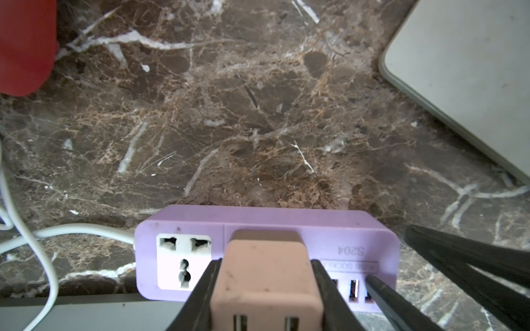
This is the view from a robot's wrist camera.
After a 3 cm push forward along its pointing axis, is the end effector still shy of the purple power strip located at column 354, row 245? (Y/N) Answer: N.
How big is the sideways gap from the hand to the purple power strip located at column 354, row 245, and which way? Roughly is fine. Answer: 5 cm to the right.
